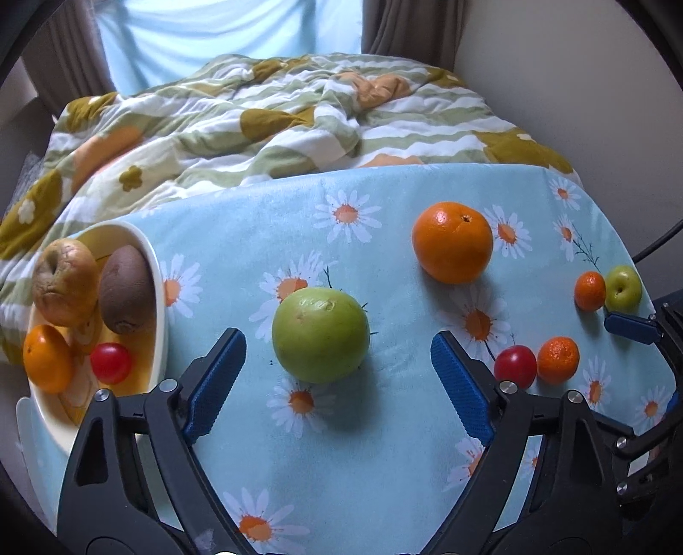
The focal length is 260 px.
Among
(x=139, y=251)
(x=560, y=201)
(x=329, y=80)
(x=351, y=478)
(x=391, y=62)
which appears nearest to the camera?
(x=351, y=478)

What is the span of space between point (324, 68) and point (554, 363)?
3.173 ft

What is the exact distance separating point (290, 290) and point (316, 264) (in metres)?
0.026

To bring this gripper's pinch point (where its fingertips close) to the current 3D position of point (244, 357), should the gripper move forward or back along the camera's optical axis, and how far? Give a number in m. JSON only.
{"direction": "back", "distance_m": 0.022}

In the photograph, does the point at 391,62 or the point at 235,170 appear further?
the point at 391,62

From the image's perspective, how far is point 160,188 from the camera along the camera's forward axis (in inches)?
18.37

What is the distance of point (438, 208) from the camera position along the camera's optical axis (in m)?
0.163

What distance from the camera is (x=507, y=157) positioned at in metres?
0.428

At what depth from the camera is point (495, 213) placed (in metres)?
0.215

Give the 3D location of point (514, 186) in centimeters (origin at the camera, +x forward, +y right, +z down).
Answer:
(23.7, 19.3, -8.3)

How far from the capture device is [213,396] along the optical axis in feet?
0.247

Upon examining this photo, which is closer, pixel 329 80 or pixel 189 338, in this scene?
pixel 189 338

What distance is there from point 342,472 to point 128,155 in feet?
2.447

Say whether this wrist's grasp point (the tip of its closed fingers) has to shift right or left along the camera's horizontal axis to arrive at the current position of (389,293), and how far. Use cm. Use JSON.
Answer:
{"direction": "right", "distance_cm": 3.3}

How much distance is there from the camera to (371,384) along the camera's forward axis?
5.71 inches

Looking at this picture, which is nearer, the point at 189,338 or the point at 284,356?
the point at 284,356

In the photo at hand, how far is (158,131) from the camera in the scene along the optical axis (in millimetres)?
554

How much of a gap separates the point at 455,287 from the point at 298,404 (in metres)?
0.133

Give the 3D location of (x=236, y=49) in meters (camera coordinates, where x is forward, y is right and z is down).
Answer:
(0.891, -0.503, -1.027)

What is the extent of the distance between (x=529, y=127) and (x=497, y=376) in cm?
94.2

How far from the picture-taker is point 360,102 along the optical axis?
599 millimetres

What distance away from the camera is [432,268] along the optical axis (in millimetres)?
163

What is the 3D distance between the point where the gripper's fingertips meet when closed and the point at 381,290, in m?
0.055

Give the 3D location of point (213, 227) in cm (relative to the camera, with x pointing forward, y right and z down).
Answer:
(19.9, -10.4, -2.8)

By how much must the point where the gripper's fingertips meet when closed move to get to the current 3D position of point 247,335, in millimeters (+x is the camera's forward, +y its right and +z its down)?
(27, -60, 13)

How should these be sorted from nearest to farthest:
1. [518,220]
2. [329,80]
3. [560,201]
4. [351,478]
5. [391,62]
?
[351,478], [518,220], [560,201], [329,80], [391,62]

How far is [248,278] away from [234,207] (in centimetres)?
7.1
